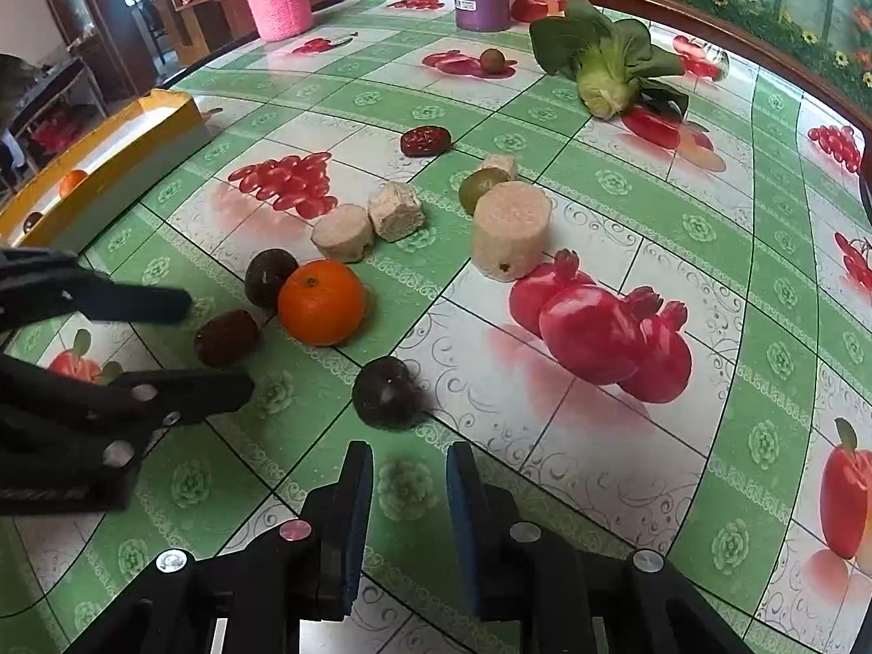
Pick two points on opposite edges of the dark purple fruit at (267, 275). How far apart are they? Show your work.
Actual size ≈ 2.7 cm
Opposite edges: (253, 303), (282, 249)
Size in the image = √((282 − 253)² + (303 − 249)²) = 61 px
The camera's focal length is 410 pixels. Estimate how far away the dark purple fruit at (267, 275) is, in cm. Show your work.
Distance = focal length × actual size / size in the image = 410 × 2.7 / 61 = 18.1 cm
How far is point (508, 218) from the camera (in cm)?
15.7
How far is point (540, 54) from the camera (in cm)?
25.4
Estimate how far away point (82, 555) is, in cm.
12.9
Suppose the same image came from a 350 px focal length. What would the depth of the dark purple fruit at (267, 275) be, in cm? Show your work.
Distance = focal length × actual size / size in the image = 350 × 2.7 / 61 = 15.5 cm
